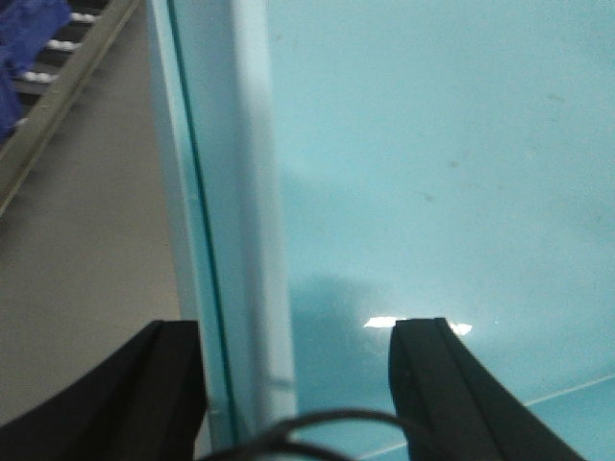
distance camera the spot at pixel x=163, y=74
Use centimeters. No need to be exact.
12cm.
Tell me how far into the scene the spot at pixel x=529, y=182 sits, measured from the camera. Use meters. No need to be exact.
0.21m.
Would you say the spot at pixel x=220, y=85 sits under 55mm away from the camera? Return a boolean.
False
